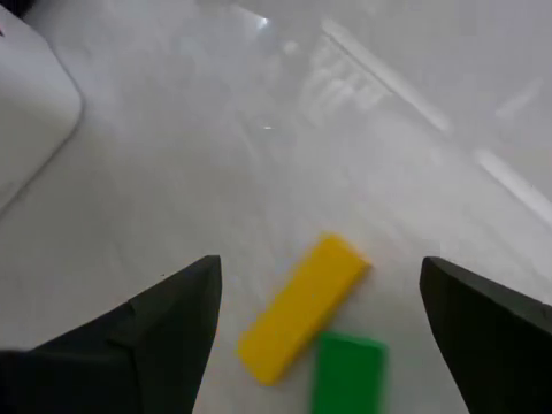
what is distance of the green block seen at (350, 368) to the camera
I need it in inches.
6.4 inches
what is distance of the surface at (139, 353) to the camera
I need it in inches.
2.4 inches
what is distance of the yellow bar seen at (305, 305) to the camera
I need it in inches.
6.9 inches
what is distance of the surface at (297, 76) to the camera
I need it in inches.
8.7 inches
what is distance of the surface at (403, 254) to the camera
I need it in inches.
7.1 inches
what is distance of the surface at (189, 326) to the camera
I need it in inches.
3.2 inches
